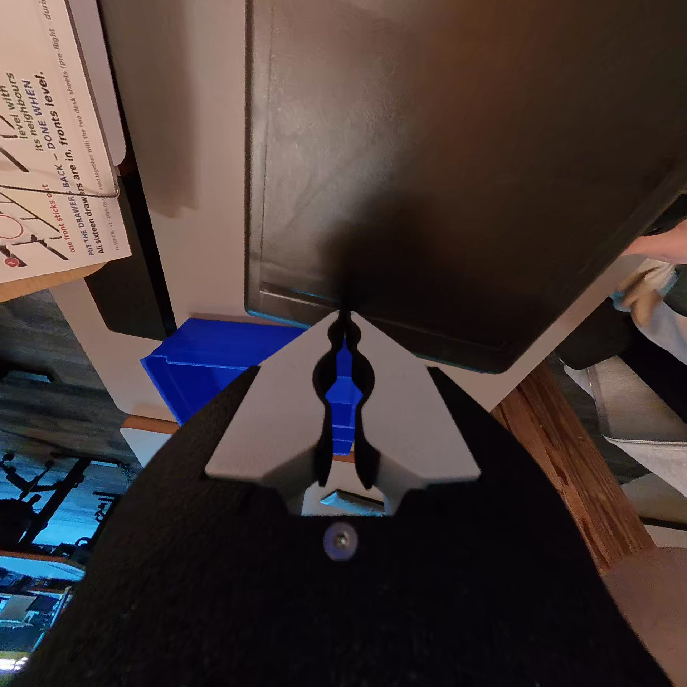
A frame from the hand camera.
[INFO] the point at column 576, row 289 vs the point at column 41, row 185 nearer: The point at column 576, row 289.
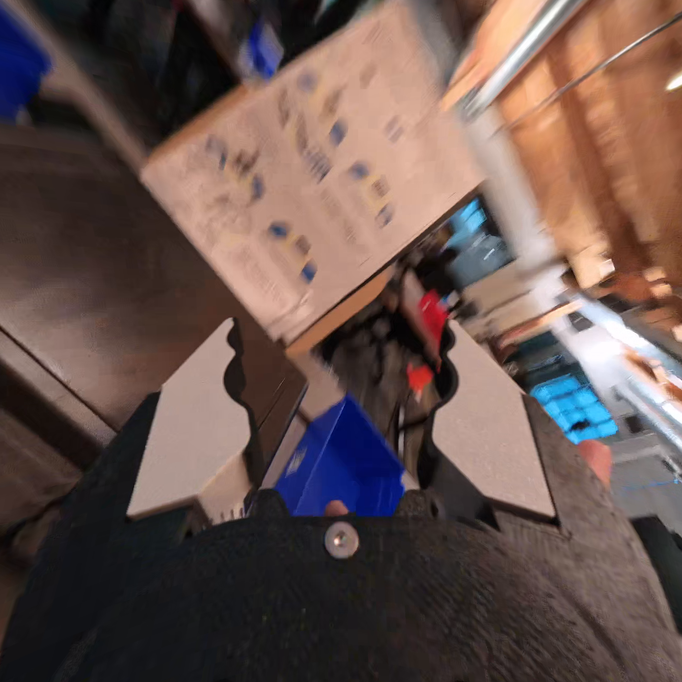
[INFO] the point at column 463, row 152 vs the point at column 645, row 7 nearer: The point at column 463, row 152.
